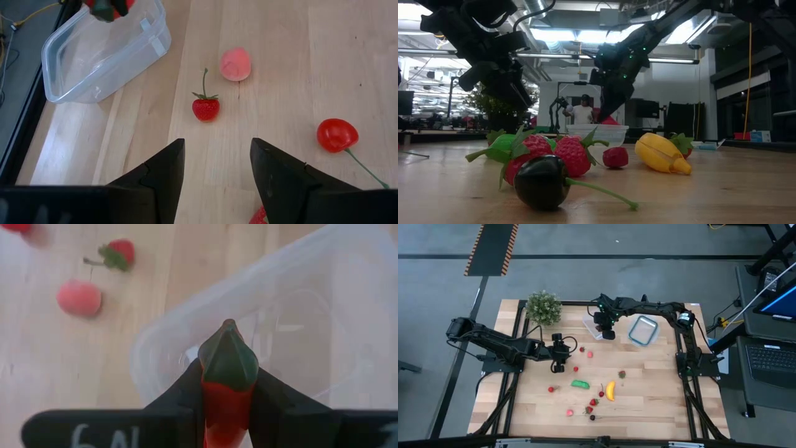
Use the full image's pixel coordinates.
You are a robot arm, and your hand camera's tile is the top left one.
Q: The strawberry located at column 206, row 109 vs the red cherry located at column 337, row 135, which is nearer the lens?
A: the red cherry
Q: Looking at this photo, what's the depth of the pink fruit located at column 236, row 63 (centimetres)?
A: 19.1 cm
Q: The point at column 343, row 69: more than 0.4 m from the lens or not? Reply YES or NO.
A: NO
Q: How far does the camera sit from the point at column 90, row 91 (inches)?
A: 9.6 in
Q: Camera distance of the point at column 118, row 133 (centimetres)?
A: 24.4 cm
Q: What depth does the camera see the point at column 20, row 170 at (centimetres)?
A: 28.9 cm
